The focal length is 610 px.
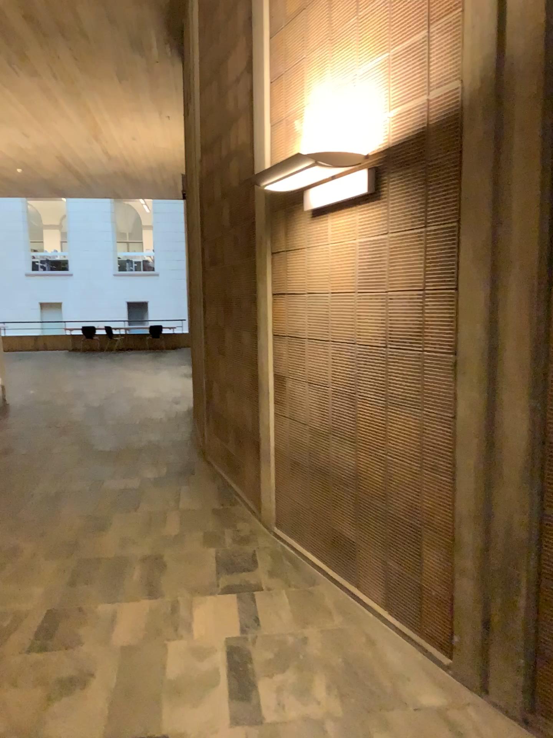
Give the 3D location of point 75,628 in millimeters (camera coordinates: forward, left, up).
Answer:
(2875, 951, -1226)

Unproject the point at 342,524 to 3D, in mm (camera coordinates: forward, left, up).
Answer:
(3230, -343, -831)

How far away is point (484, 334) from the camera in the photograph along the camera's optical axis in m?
2.22

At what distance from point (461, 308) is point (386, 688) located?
1.51m

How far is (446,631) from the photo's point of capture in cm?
253

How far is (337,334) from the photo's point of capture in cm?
316

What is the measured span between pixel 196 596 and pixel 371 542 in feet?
3.13

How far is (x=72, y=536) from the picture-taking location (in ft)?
13.0

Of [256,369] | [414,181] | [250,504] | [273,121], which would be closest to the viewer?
[414,181]

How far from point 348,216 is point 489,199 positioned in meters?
0.93

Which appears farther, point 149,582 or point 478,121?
point 149,582

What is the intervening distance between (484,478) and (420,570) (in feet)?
2.04

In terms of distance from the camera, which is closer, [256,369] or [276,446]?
[276,446]

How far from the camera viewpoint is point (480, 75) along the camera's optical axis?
2148mm

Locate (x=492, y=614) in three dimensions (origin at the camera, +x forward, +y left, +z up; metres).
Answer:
(2.27, -0.79, -0.91)

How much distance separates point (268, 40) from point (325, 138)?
39.7 inches

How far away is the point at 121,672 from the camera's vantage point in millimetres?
2539

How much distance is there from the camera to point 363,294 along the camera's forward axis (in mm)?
2918

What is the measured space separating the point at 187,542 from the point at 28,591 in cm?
97

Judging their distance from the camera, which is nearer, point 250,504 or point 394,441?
point 394,441

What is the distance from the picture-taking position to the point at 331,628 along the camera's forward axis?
2844mm

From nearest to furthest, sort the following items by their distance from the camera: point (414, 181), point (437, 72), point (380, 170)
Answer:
point (437, 72), point (414, 181), point (380, 170)

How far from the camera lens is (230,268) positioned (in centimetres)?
458
